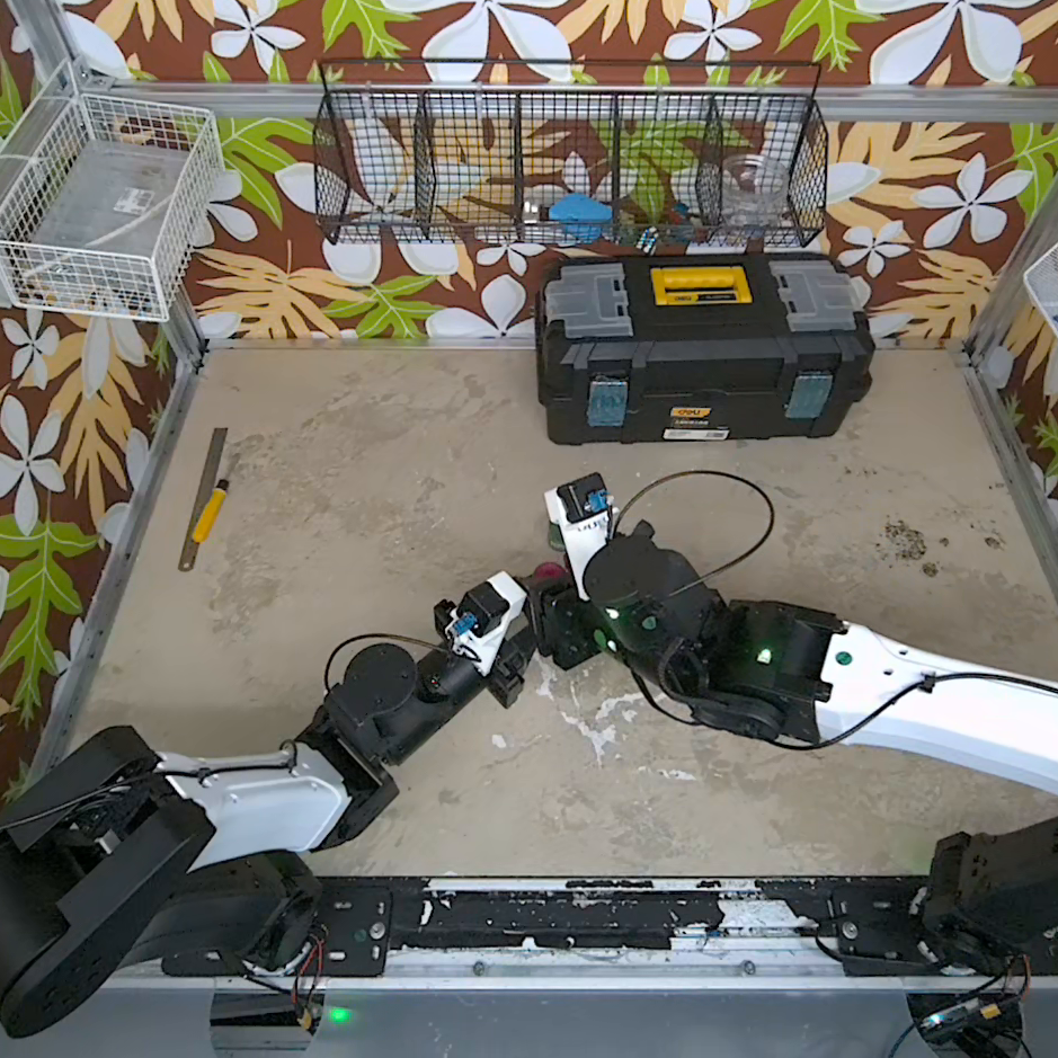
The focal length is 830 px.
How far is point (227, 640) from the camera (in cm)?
94.0
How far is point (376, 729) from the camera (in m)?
0.639
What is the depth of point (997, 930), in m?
0.623
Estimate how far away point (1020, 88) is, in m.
0.952
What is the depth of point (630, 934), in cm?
76.1
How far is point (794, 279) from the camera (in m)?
1.058
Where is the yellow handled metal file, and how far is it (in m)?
(215, 492), 1.056 m
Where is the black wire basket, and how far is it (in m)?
(524, 153), 0.988 m
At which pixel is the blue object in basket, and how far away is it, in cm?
(586, 218), 95.9 cm
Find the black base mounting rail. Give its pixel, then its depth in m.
(876, 926), 0.761 m
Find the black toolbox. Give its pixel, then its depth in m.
(630, 347), 0.986 m
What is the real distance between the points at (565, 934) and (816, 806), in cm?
28.0
